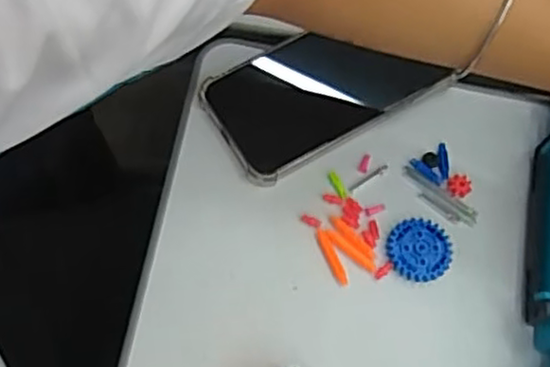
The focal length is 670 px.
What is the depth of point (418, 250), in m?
0.412
